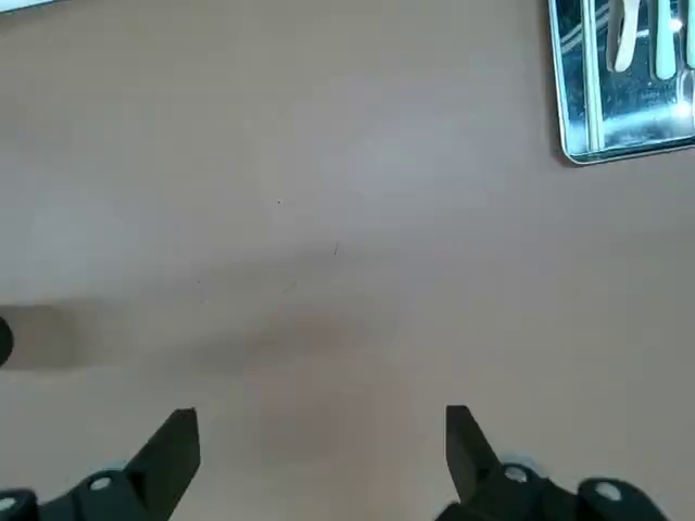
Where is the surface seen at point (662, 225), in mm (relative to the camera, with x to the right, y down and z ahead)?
(417, -49, 553)

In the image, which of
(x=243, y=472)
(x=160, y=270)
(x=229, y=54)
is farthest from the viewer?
(x=243, y=472)

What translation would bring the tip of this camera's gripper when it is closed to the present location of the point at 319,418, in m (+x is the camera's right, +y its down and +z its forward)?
(-0.033, 0.167, 0.440)

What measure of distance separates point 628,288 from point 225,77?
0.603 m

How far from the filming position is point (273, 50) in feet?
1.746

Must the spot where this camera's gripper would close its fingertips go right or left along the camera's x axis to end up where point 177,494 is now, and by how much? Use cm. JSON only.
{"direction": "left", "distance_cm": 4.1}

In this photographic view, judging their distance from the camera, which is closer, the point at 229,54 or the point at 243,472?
the point at 229,54

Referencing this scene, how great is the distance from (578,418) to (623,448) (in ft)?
0.268

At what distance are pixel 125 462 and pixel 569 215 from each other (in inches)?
28.17

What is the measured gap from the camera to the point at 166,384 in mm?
593

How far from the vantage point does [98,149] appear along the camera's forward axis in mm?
552

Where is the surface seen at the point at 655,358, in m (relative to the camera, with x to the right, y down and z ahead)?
(0.424, 0.134, 0.577)

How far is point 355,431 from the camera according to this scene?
0.598 m

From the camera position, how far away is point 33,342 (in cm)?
58.8

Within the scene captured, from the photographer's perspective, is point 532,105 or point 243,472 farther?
point 243,472

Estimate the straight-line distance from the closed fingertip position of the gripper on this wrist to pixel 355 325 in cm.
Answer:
42.3

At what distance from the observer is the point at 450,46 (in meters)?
0.528

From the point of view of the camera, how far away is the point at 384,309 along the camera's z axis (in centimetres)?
57.4

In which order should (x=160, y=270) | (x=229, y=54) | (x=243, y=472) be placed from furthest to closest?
1. (x=243, y=472)
2. (x=160, y=270)
3. (x=229, y=54)

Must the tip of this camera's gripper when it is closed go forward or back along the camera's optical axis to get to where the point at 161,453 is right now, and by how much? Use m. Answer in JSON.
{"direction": "back", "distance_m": 0.041}

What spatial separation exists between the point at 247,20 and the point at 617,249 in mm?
568

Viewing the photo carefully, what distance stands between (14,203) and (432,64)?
1.916 ft

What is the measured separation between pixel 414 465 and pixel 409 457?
13 mm

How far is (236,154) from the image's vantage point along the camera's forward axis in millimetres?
550

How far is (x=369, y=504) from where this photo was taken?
612 mm

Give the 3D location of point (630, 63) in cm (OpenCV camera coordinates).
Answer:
(35.6, -25.2, 52.8)
